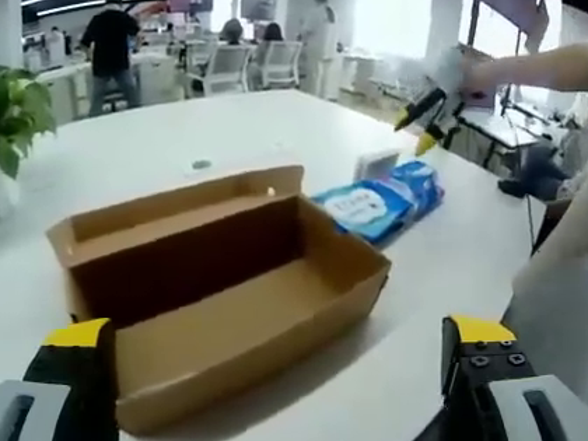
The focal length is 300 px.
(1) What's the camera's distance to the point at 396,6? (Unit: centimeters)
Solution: 399.2
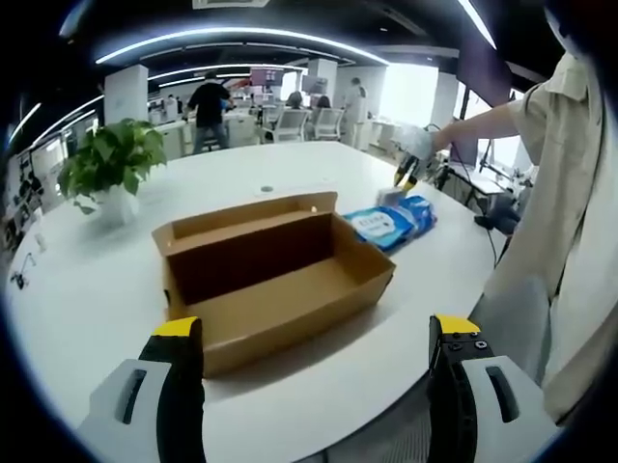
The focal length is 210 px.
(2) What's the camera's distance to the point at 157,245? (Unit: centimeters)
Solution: 22.2
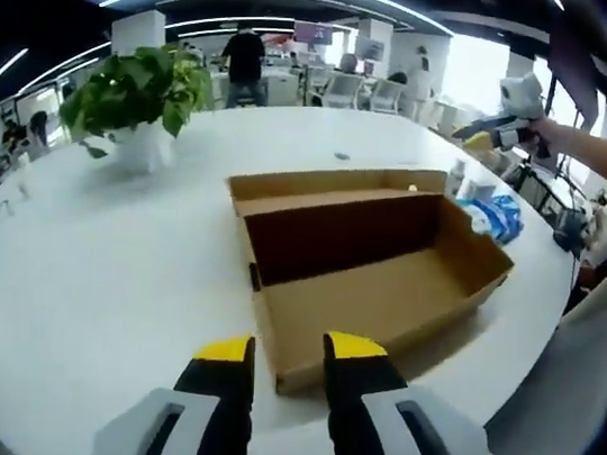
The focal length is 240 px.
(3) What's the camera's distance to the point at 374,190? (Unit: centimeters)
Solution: 43.8
